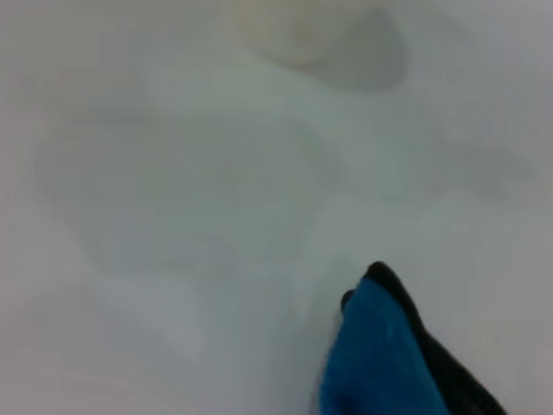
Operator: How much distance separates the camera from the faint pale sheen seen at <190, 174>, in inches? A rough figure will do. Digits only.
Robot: 9
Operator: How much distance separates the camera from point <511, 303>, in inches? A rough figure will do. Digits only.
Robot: 10
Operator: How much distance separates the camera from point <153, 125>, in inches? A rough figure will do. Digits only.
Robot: 9
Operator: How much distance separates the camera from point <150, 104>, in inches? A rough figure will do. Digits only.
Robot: 9
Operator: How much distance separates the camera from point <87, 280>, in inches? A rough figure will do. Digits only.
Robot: 8
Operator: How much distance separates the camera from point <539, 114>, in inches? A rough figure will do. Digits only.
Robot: 13
